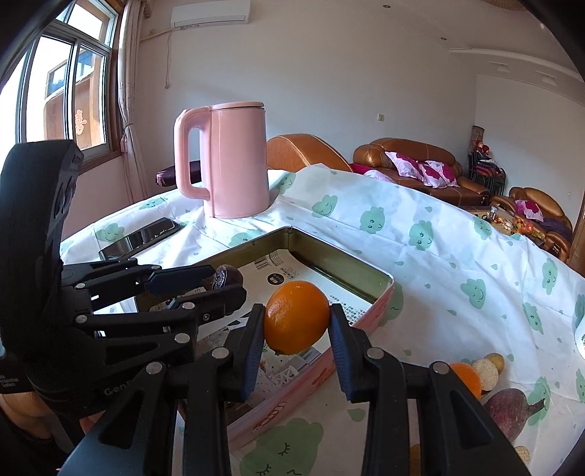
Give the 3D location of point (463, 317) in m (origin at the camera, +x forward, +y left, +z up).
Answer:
(0.199, -0.195, -0.075)

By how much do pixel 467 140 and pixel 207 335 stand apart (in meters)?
4.773

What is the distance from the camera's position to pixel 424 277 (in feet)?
0.852

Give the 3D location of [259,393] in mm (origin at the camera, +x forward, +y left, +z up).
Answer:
(144, 27, -105)

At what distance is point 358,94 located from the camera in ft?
6.959

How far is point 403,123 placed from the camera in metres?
2.461

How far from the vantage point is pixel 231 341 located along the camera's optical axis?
0.085m

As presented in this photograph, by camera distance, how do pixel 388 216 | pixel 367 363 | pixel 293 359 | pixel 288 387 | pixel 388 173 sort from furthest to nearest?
1. pixel 388 173
2. pixel 388 216
3. pixel 293 359
4. pixel 288 387
5. pixel 367 363

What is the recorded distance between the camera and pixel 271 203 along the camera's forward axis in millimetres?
456

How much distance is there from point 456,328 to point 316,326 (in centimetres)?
18.8

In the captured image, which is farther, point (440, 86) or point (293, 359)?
point (440, 86)

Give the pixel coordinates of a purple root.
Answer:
[513, 410]

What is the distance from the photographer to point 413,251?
0.311 meters

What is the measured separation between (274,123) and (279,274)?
2284 mm

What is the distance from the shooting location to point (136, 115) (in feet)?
4.882

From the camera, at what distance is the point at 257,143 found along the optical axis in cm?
36.5

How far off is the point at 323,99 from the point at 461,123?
2773 millimetres

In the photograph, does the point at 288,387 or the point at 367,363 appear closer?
the point at 367,363
